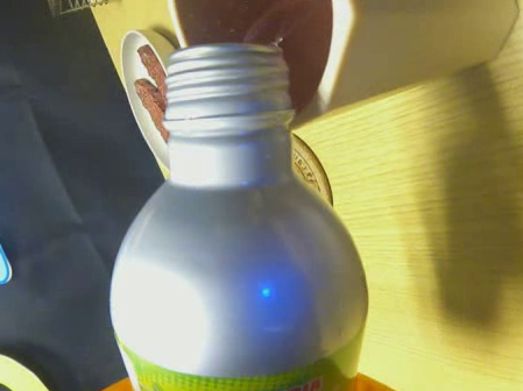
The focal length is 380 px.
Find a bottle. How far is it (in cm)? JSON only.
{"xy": [235, 283], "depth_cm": 7.3}
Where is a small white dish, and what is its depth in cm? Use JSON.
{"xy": [138, 38], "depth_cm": 39.4}
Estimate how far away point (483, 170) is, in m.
0.16
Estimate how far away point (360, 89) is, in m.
0.08
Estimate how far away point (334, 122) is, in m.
0.23
